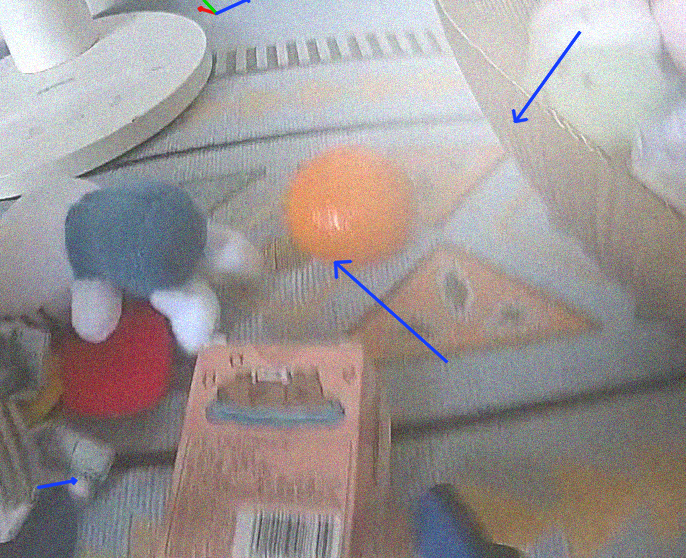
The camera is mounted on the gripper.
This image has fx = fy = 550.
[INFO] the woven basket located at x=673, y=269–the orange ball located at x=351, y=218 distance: 3.4 inches
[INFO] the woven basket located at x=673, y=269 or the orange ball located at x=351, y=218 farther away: The orange ball
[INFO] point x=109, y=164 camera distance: 8.3 inches
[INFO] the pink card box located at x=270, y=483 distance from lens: 4.1 inches
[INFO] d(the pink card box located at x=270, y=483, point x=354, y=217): 3.0 inches
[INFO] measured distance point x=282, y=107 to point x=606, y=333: 6.2 inches
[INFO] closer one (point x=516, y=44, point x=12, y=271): Point x=12, y=271
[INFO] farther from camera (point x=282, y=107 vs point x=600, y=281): Point x=282, y=107
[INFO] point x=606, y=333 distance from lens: 5.9 inches
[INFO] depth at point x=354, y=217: 5.9 inches
